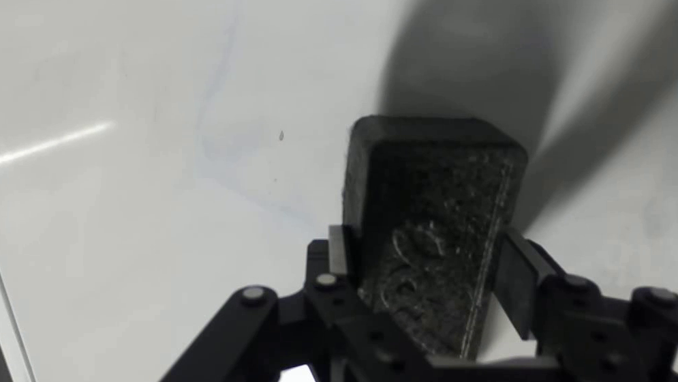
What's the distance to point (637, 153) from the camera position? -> About 16.5 cm from the camera.
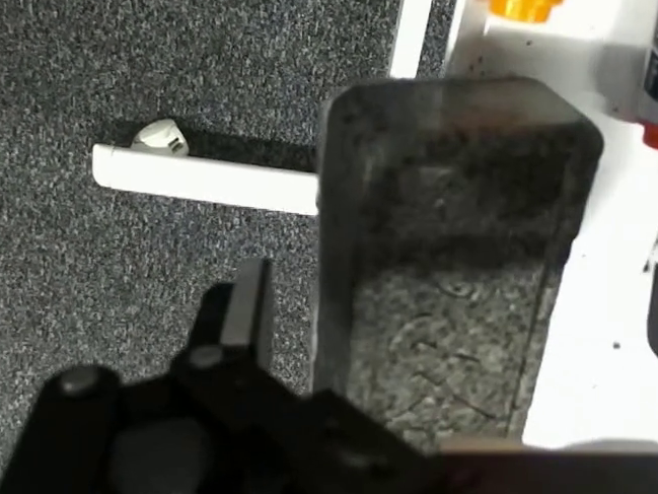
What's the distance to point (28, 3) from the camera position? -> About 90.3 cm from the camera.
